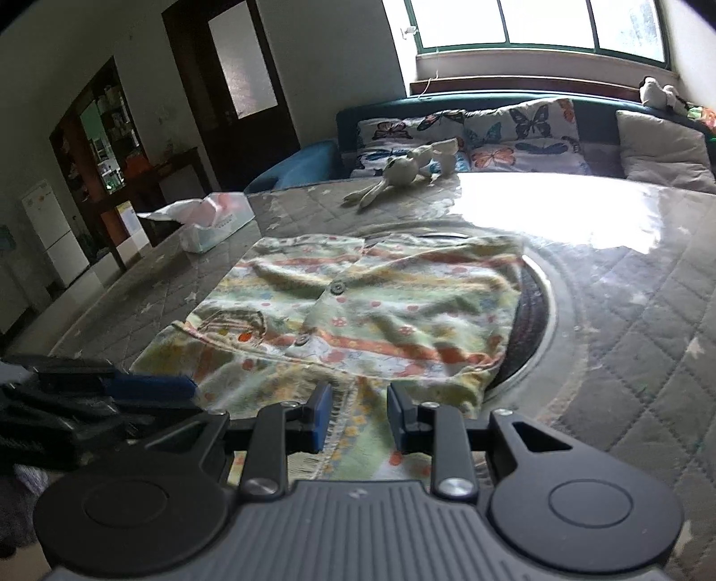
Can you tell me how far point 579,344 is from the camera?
0.21m

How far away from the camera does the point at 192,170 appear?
241.0cm

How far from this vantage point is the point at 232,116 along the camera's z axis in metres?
2.28

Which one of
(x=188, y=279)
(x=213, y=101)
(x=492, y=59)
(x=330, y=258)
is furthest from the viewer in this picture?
(x=213, y=101)

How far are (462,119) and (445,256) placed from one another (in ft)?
4.82

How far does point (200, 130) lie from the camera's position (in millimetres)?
2194

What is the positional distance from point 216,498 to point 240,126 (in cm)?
283.2

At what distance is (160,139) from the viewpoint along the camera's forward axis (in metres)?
2.31

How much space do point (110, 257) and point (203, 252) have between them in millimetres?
3852

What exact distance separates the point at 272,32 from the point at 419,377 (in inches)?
90.81

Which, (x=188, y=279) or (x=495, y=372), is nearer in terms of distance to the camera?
(x=495, y=372)

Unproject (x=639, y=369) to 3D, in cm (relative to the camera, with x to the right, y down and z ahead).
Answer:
(20.1, 4.3, 17.1)

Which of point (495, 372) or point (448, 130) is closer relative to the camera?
point (495, 372)

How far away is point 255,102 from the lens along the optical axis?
7.349ft

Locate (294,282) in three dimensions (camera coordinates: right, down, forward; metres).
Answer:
(-0.067, -0.029, 0.350)

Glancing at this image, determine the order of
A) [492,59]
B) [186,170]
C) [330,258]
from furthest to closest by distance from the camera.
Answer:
1. [186,170]
2. [492,59]
3. [330,258]

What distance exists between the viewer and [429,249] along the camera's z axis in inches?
13.85

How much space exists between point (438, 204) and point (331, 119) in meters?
1.77

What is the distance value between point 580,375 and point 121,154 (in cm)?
407.0

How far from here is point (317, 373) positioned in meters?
0.22

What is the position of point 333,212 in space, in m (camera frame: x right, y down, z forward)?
(-0.037, -0.149, 0.498)

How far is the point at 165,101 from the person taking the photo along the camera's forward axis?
81.05 inches

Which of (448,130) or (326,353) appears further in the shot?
(448,130)
